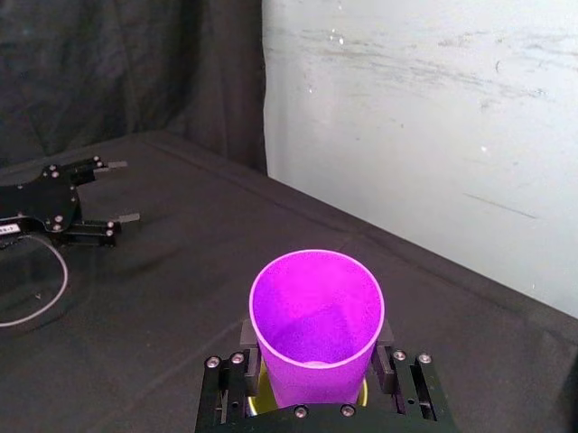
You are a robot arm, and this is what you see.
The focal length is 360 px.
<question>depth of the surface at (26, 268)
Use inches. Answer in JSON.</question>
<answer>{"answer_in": 16.1}</answer>
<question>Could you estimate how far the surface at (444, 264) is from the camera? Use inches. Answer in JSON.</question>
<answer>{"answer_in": 16.1}</answer>
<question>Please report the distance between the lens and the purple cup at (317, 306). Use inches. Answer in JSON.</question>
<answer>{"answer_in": 7.5}</answer>
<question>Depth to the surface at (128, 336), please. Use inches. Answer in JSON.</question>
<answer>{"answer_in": 13.0}</answer>
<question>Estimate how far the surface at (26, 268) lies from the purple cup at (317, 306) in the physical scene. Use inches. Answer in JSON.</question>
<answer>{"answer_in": 15.4}</answer>
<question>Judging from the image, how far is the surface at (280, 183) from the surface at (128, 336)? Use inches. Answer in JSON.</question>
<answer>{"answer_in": 13.1}</answer>
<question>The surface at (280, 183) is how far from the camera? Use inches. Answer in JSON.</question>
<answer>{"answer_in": 22.9}</answer>
